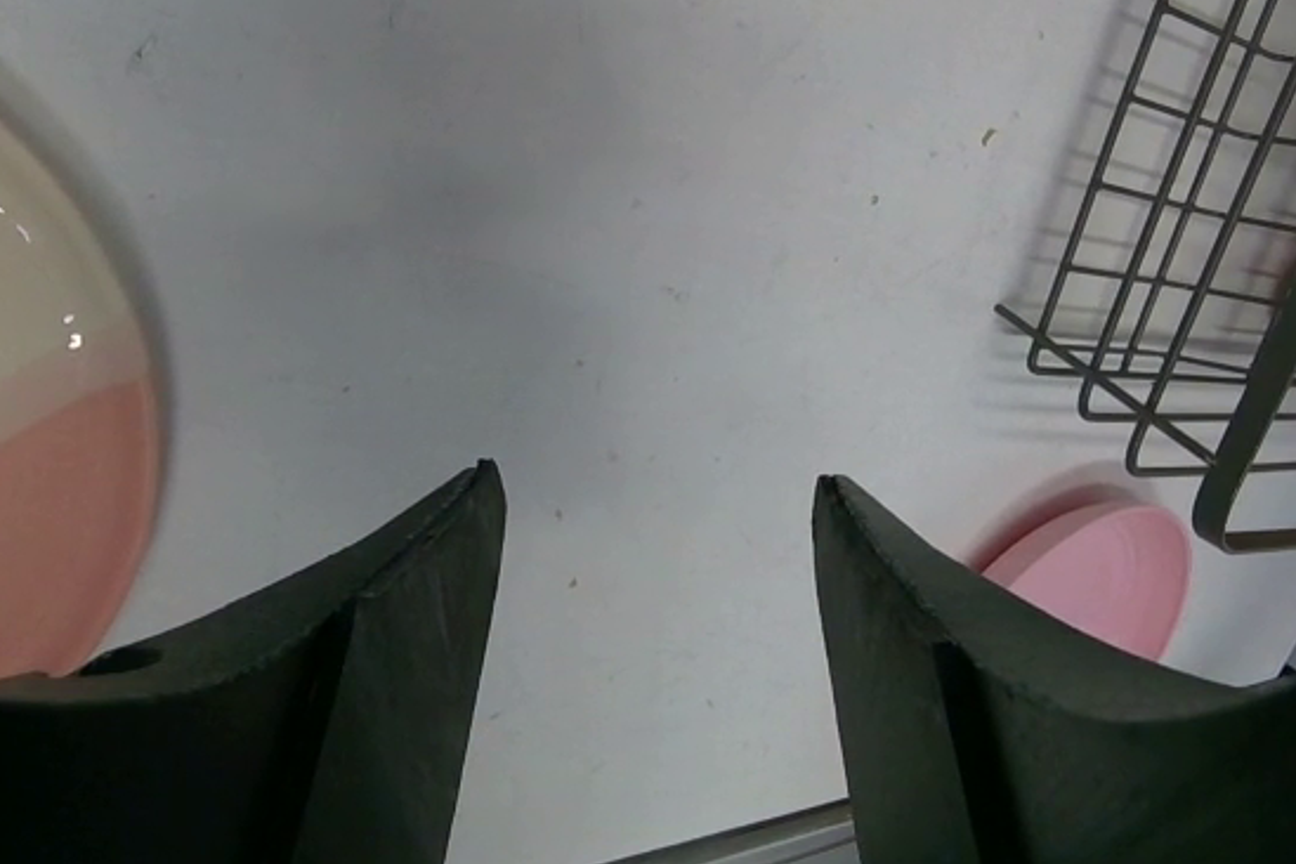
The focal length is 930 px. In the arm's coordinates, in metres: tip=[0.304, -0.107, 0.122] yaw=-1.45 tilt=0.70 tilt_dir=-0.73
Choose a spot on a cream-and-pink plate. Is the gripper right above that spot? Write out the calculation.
Cream-and-pink plate: at (48, 402)
Spot straight below the gripper: (438, 287)
Offset right in the image ~ -0.088 m
Offset up in the image ~ -0.009 m
Image right, in the arm's axes = (cos(yaw), sin(yaw)) = (cos(-1.45), sin(-1.45)) = (0.121, -0.993)
Image up, in the arm's axes = (-sin(yaw), cos(yaw)) = (0.993, 0.121)
Move = offset right * image right + offset up * image up = -0.088 * (0.121, -0.993) + (-0.009) * (0.993, 0.121) = (-0.020, 0.086) m
Goal = tip + move = (0.304, -0.107) + (-0.020, 0.086) = (0.284, -0.021) m
Length of the move = sqrt((-0.020)**2 + 0.086**2) = 0.088 m
Lined up (within 0.02 m)? 0.088 >= 0.02, so no
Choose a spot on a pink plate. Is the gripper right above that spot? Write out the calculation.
Pink plate: at (1103, 567)
Spot straight below the gripper: (438, 287)
Offset right in the image ~ 0.323 m
Offset up in the image ~ -0.209 m
Image right, in the arm's axes = (cos(yaw), sin(yaw)) = (cos(-1.45), sin(-1.45)) = (0.121, -0.993)
Image up, in the arm's axes = (-sin(yaw), cos(yaw)) = (0.993, 0.121)
Move = offset right * image right + offset up * image up = 0.323 * (0.121, -0.993) + (-0.209) * (0.993, 0.121) = (-0.168, -0.346) m
Goal = tip + move = (0.304, -0.107) + (-0.168, -0.346) = (0.136, -0.453) m
Length of the move = sqrt((-0.168)**2 + (-0.346)**2) = 0.385 m
Lined up (within 0.02 m)? 0.385 >= 0.02, so no
